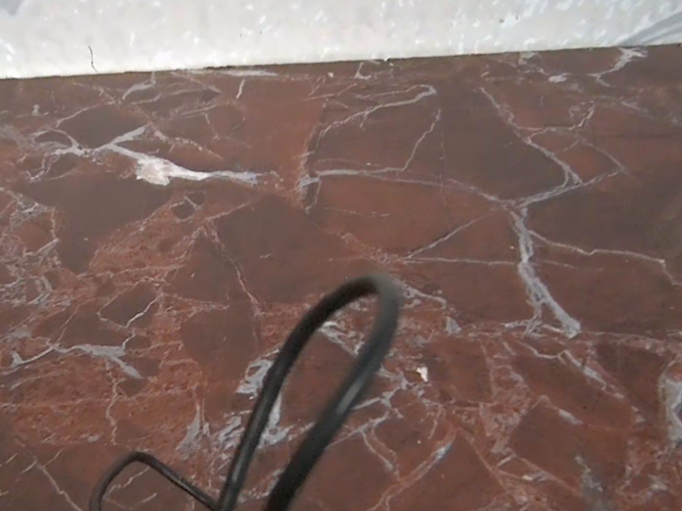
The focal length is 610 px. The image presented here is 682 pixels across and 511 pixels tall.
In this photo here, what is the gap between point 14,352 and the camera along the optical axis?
0.218 metres

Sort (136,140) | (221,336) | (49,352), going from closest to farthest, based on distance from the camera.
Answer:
1. (49,352)
2. (221,336)
3. (136,140)

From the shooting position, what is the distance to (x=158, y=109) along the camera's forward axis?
0.359 metres

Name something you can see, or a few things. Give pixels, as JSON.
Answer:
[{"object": "thin black cable", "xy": [327, 428]}]

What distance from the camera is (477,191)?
1.143ft

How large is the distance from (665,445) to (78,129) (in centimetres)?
30.4

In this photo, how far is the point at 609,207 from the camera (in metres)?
0.355

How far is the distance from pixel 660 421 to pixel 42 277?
9.84 inches

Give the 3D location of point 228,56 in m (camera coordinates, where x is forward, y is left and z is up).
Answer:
(0.445, 0.083, 0.129)

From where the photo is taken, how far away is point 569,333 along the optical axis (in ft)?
0.930

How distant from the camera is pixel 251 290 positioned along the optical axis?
0.876ft

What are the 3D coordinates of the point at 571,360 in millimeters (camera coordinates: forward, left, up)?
(272, -87, -41)

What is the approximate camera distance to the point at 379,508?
0.206 metres

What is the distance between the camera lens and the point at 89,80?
1.216 ft

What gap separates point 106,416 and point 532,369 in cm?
16.8

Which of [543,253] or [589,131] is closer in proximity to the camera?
[543,253]

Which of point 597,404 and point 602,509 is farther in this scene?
point 597,404

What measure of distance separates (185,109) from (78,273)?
0.458 ft
